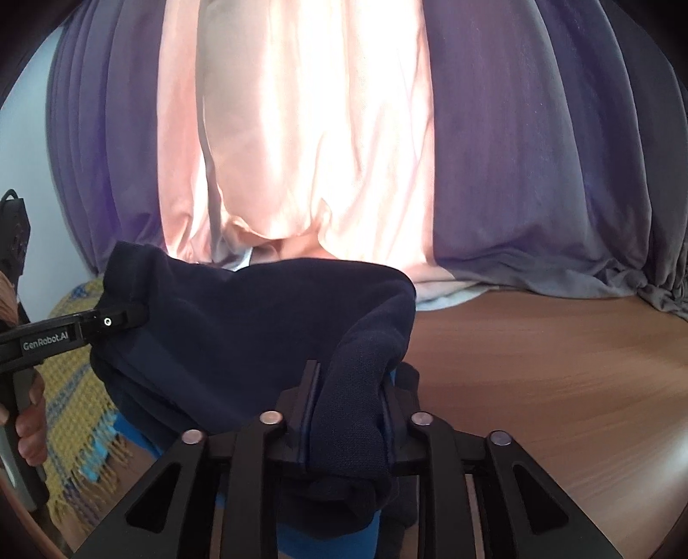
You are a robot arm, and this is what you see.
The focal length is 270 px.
more distant: point (536, 304) or point (391, 90):
point (536, 304)
point (239, 134) distance from viewpoint:
25.3 cm
estimated depth of the wooden table at (538, 366):
26.7 cm
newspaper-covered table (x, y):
no newspaper-covered table in view
